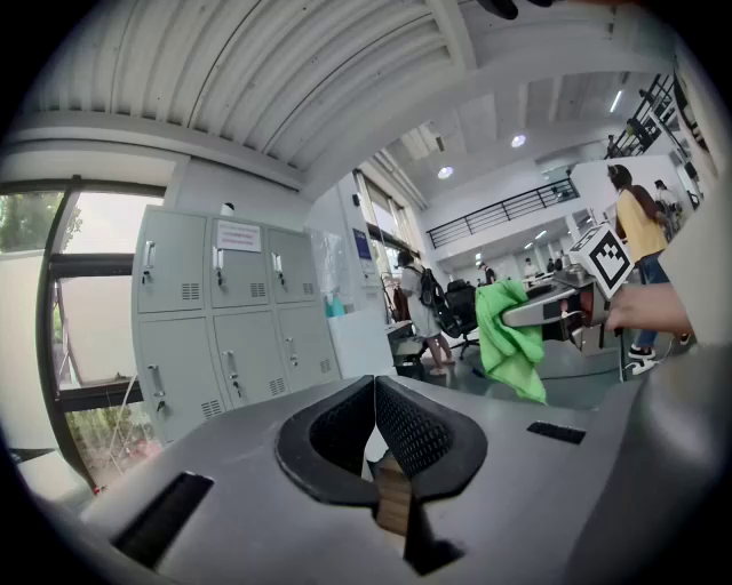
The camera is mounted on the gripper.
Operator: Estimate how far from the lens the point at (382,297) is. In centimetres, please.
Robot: About 248 cm
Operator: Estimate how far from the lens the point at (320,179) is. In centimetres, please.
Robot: About 154 cm
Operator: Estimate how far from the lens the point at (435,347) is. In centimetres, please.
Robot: About 201 cm
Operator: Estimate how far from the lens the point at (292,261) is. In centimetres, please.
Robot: About 94 cm
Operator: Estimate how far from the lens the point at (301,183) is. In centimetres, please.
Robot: About 158 cm
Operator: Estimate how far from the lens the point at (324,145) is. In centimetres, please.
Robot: About 138 cm
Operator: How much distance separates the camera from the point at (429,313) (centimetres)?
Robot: About 195 cm
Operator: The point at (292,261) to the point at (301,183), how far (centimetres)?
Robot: About 120 cm
